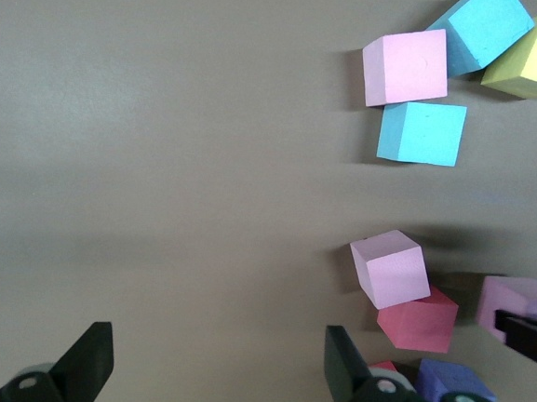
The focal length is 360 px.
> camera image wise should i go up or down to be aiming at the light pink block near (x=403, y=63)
Go up to aim at the light pink block near (x=403, y=63).
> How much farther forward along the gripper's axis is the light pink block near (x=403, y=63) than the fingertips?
197 mm in the pointing direction.
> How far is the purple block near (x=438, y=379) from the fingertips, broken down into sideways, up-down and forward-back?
The fingertips need to go 253 mm to the right, 175 mm down and 264 mm forward.
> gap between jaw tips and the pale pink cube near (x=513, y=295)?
The fingertips are 349 mm from the pale pink cube near (x=513, y=295).
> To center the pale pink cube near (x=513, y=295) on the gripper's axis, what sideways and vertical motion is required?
Aligning the claw with the pale pink cube near (x=513, y=295) in gripper coordinates takes 285 mm to the right and 45 mm down.
